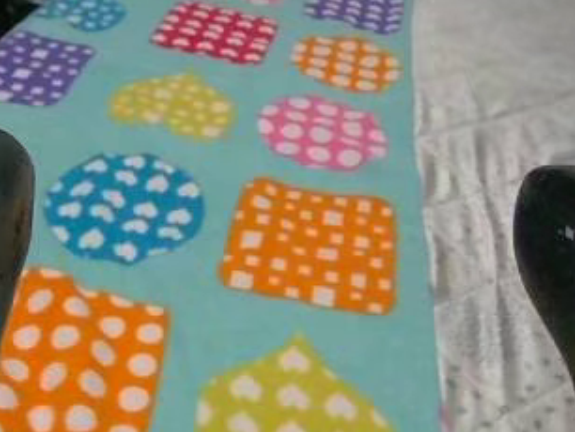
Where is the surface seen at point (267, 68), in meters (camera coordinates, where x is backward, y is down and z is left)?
(-0.849, -0.166, 0.021)

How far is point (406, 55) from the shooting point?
3.080 feet

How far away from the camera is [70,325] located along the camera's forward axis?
520mm

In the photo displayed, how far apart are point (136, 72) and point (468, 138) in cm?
35.8

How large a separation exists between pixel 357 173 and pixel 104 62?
29.9 centimetres

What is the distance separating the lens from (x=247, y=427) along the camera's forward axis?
49.0 cm

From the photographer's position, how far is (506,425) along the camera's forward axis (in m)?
0.53

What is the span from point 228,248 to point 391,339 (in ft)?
0.47

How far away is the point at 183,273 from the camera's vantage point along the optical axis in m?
0.58

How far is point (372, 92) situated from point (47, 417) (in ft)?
1.71

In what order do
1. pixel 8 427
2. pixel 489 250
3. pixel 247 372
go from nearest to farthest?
pixel 8 427 < pixel 247 372 < pixel 489 250

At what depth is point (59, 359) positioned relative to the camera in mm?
498

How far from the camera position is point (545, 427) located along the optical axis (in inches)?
21.16

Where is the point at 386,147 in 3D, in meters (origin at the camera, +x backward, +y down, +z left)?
(-0.767, -0.069, -0.099)

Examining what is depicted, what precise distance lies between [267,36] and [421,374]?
50.1cm

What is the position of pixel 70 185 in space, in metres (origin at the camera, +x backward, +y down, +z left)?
(-0.637, -0.026, 0.183)

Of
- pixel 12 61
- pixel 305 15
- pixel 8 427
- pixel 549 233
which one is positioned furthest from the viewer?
pixel 305 15

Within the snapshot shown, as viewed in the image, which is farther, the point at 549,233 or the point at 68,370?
the point at 68,370

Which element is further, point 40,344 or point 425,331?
point 425,331

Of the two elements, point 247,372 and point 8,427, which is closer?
point 8,427

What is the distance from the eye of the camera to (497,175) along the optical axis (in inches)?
30.19

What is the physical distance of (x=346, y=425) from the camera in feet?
1.66

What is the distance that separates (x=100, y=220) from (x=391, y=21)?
1.842 ft
